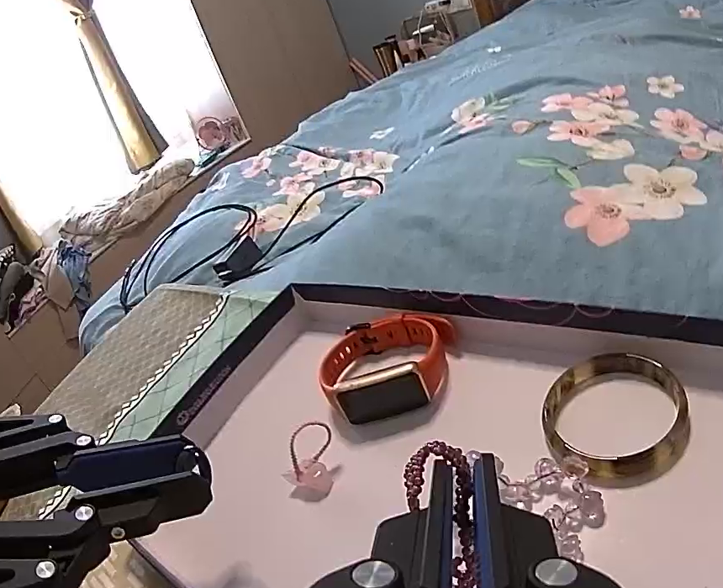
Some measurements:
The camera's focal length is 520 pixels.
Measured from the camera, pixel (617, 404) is 20cm away.
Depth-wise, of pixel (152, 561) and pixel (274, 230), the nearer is pixel (152, 561).
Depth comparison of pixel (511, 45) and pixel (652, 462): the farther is pixel (511, 45).
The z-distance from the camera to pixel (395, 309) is 29cm.
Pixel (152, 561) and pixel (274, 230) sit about 67cm from each other.
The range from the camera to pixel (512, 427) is 21cm.
